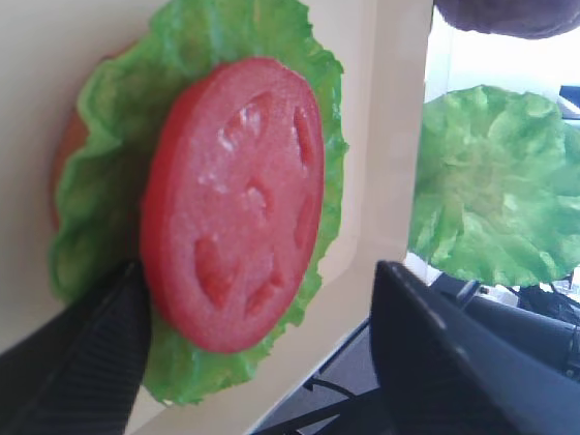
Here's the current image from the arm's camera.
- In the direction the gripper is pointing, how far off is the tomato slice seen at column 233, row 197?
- approx. 0.7 centimeters
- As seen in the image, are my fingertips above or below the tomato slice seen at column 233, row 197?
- below
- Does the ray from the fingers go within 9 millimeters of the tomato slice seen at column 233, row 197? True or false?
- false
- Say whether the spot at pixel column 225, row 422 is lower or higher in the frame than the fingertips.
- lower
